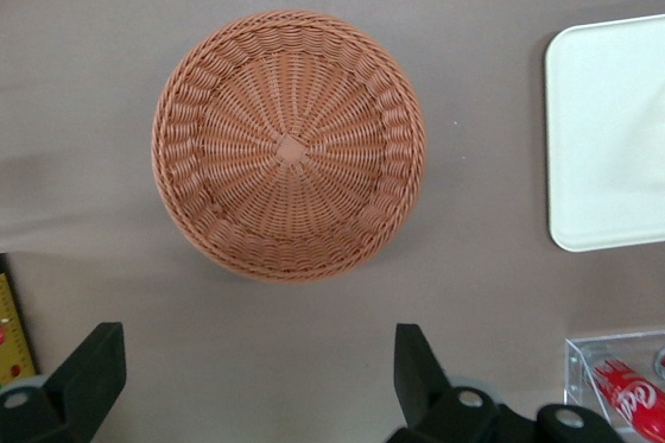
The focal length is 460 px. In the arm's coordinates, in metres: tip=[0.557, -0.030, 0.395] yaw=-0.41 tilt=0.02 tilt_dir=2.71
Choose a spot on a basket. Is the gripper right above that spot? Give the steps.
Basket: pixel (290, 140)
Going straight down, the gripper lands at: (292, 174)
Error right in the picture ≈ -0.002 m
Error up in the picture ≈ 0.040 m
Picture right, in the arm's axes = (cos(yaw), sin(yaw)) = (cos(-0.41), sin(-0.41)) = (0.917, -0.399)
Picture up, in the arm's axes = (-sin(yaw), cos(yaw)) = (0.399, 0.917)
Move = error right * picture right + error up * picture up = -0.002 * (0.917, -0.399) + 0.040 * (0.399, 0.917) = (0.014, 0.037) m
New position = tip + move = (0.557, -0.030) + (0.014, 0.037) = (0.571, 0.007) m
Distance to move = sqrt(0.014^2 + 0.037^2) = 0.040 m
Lined up (within 0.02 m)? 0.040 >= 0.02, so no
